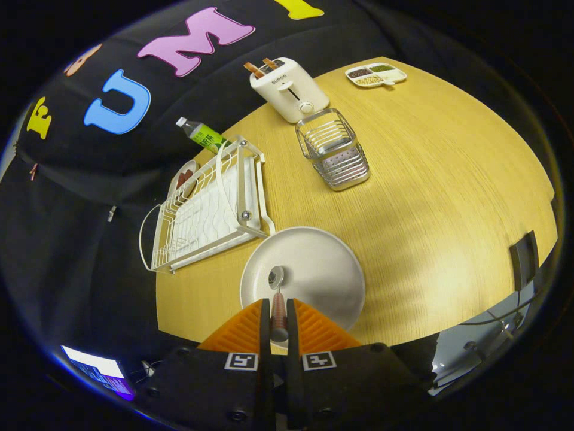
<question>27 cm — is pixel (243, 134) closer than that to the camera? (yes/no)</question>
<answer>No.</answer>
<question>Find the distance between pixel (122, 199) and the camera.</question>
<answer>83.7 cm.</answer>
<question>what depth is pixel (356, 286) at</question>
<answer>21.1 cm.</answer>
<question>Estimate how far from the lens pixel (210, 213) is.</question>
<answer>45.9 cm.</answer>
